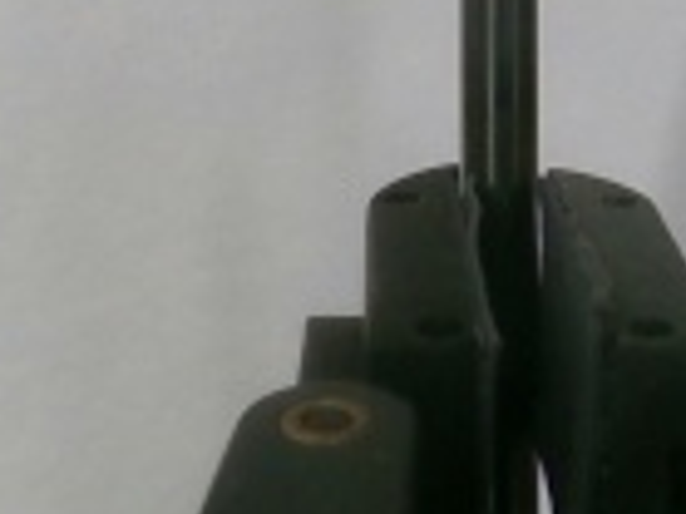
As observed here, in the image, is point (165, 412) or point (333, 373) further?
point (165, 412)

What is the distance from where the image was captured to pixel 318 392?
0.084 m

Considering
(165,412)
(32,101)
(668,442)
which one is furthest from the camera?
(32,101)

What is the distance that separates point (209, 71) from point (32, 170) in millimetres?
39

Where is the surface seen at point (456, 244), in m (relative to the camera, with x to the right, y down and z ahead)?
(0.011, -0.001, 0.102)

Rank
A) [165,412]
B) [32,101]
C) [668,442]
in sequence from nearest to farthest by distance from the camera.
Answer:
[668,442]
[165,412]
[32,101]

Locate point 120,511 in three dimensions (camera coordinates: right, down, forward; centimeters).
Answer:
(-3.9, 4.5, 19.0)

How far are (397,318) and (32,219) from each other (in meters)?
0.135

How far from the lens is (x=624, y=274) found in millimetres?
93

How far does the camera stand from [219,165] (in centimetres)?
20.1

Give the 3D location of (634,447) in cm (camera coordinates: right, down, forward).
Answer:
(2.3, 1.5, 8.3)

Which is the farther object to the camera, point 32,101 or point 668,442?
point 32,101

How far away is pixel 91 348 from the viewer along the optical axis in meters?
0.199

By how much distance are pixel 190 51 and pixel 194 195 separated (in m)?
0.028

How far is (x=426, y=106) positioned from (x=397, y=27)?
16mm

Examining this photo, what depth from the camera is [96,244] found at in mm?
204

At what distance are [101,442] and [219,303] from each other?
1.29 inches

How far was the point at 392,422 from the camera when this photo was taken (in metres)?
0.079

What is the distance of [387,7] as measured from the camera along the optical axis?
0.198 meters

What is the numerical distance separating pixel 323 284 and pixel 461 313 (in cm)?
10.0

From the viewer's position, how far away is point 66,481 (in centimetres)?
19.5

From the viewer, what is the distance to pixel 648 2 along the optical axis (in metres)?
0.185
